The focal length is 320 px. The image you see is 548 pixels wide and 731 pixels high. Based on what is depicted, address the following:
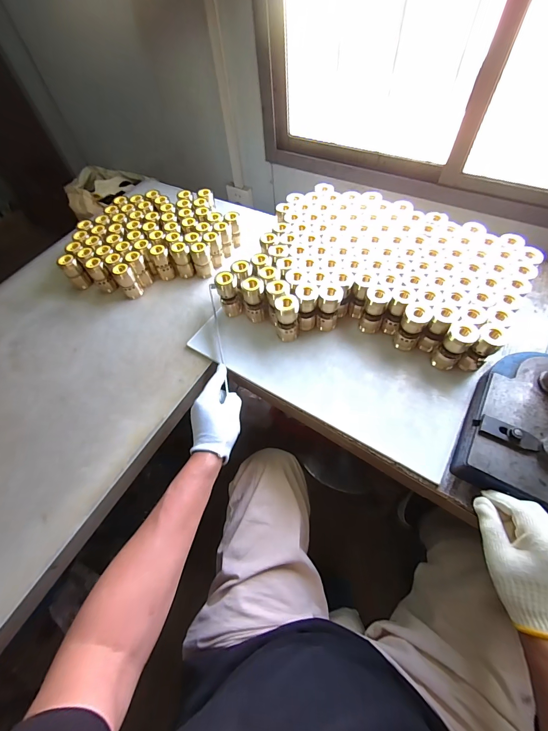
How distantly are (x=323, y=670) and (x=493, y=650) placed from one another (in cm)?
29.0

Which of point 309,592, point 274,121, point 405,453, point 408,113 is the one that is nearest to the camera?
point 405,453

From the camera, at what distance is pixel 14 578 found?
43.3 centimetres

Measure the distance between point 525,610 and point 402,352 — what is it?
0.387 m

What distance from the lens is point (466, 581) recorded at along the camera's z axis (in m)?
0.541

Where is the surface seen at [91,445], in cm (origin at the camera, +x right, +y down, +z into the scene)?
(-30.7, 13.4, 53.3)

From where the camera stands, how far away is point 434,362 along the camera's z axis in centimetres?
59.2

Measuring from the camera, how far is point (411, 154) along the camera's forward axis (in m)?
0.726

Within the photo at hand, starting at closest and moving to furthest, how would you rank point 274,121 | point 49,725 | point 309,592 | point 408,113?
1. point 49,725
2. point 309,592
3. point 408,113
4. point 274,121

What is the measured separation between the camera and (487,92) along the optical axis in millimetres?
565

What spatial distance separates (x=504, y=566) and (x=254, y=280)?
1.813 feet

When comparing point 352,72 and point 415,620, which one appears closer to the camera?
point 415,620

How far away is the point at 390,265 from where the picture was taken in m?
0.591

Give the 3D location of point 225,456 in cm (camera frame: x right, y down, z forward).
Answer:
(-7.2, 13.5, 47.1)

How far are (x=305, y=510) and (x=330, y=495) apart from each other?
59.3 cm

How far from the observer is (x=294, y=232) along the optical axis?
2.185 ft

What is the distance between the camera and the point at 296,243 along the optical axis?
0.649 m

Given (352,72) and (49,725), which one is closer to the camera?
(49,725)

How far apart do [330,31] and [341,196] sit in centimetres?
31.6

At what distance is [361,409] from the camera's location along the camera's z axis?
549 mm

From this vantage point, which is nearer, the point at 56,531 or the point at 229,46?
the point at 56,531

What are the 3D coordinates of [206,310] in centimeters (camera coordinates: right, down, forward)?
(-14.5, -11.7, 68.0)

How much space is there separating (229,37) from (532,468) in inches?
40.11
